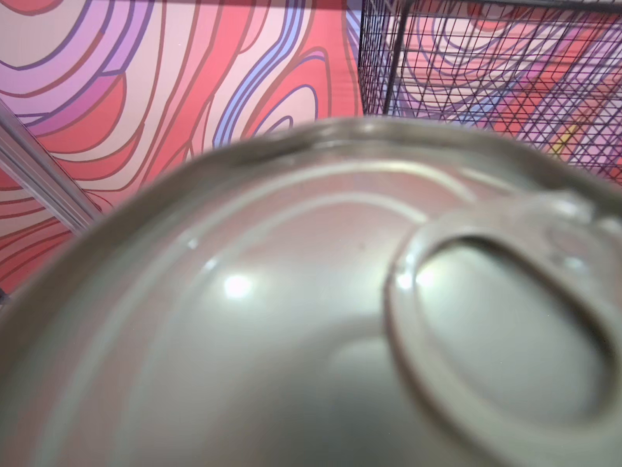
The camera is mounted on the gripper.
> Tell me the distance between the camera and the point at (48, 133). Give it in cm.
37.9
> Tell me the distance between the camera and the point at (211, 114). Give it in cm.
34.9
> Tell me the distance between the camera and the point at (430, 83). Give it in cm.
30.1
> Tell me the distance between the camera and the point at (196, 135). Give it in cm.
37.2
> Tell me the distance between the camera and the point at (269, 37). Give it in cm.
28.1
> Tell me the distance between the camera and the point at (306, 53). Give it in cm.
28.9
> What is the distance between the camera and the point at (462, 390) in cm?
8.1
